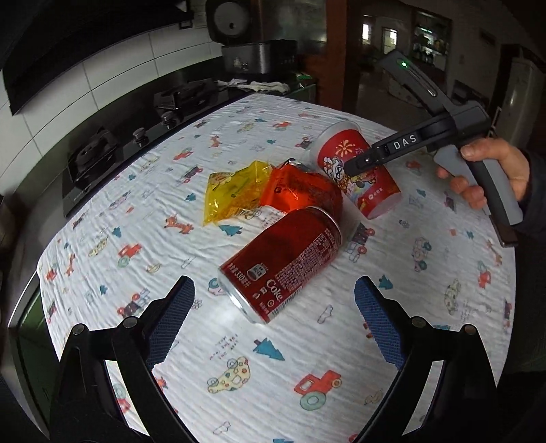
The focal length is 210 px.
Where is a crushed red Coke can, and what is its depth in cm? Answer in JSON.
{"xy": [266, 274], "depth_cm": 15.6}
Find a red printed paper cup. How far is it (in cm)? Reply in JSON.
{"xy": [374, 193], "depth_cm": 22.0}
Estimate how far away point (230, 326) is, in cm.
18.9
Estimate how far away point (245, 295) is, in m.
0.146
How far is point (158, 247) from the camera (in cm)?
25.2
